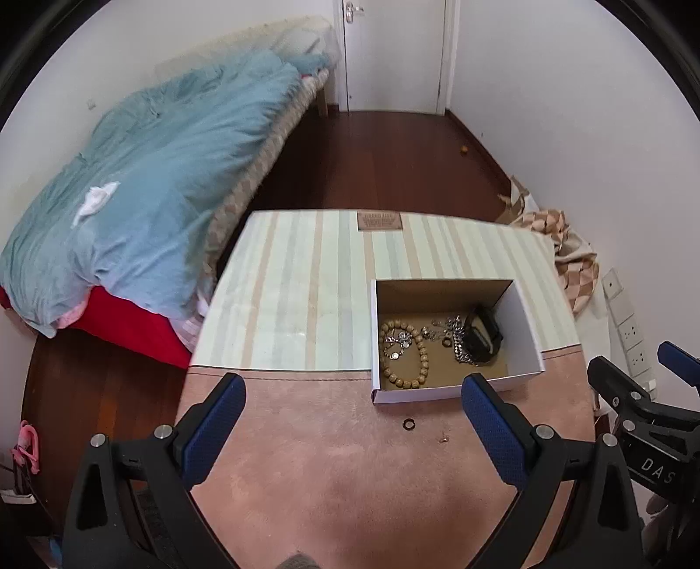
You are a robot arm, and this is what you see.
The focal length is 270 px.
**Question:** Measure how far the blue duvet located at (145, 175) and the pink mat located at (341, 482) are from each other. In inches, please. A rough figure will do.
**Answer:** 21 in

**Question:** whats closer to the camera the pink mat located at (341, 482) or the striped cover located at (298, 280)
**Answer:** The pink mat

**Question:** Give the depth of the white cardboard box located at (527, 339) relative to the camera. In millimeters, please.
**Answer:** 249 mm

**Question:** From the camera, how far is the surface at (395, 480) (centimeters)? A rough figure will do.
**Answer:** 23 cm

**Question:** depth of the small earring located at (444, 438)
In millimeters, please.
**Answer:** 254 mm

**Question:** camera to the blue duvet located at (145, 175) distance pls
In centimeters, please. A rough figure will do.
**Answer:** 32 cm

